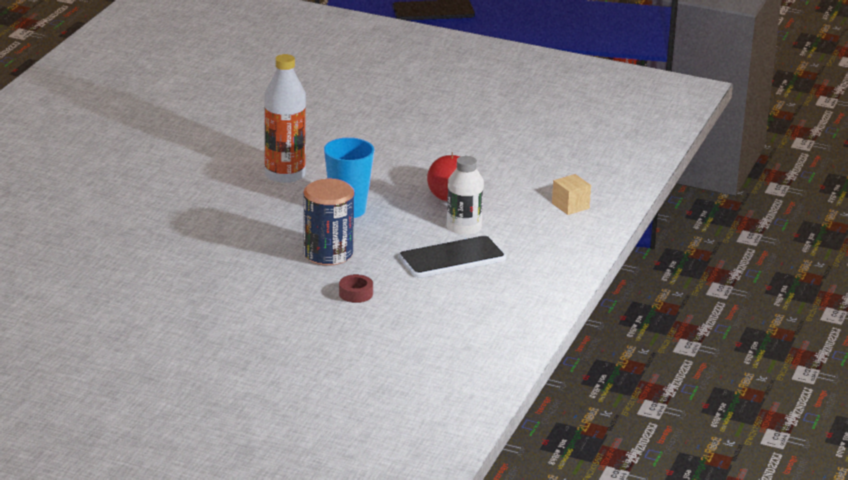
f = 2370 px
**how far is it the bottle @ (465, 197) to the block @ (571, 194)
Use m.**
0.18m

**depth of the point at (159, 268)
Use m.**
3.46m

**is the phone @ (451, 256) further away than 6m from cam
Answer yes or no.**
no

**Report the depth difference of the point at (783, 251) with respect to the bottle @ (465, 197). Use m.**
1.32m

**Camera-to-block @ (571, 194) range, in m?**
3.62m

**Work out how far the point at (661, 225) is from the camera's viewpoint. Use m.**
4.94m

